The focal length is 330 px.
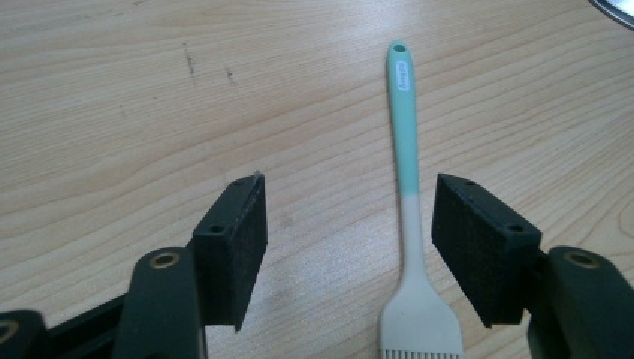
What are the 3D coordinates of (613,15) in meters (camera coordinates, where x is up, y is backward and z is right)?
(0.116, -0.230, 0.210)

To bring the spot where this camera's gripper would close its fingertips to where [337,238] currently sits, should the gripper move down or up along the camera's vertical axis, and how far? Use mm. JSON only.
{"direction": "down", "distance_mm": 20}

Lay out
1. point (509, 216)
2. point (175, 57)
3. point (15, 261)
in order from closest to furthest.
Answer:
point (509, 216) < point (15, 261) < point (175, 57)

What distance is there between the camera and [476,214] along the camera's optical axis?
0.256 ft

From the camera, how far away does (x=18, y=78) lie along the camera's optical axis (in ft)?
0.641

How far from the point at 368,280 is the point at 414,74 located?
131 millimetres

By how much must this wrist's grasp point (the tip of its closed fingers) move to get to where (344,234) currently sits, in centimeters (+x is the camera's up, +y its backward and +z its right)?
(-1.8, -3.8, 0.3)

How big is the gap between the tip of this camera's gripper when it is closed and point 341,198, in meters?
0.047

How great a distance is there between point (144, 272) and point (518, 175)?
174 millimetres

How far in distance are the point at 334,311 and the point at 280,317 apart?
2.2cm

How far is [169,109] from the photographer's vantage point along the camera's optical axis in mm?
185

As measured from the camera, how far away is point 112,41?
8.31 inches

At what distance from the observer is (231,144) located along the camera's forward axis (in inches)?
6.87

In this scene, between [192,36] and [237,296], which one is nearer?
[237,296]

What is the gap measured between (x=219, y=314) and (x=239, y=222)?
0.022 meters

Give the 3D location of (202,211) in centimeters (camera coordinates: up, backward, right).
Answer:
(-1.5, -15.6, -5.5)

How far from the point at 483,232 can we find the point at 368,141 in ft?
0.350

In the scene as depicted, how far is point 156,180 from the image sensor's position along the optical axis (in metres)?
0.164

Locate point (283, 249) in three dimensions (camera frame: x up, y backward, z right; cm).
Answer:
(-3.2, -14.8, -1.6)

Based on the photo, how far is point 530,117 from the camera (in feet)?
0.613

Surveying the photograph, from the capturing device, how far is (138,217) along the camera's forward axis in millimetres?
154

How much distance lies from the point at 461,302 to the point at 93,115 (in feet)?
0.698

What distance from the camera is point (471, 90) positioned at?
195 millimetres

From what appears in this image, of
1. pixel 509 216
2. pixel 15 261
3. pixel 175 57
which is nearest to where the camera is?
pixel 509 216

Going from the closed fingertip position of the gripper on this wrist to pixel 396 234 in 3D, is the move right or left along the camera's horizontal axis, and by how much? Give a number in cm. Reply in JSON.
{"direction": "right", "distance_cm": 2.8}

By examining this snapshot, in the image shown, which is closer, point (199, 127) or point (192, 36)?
point (199, 127)
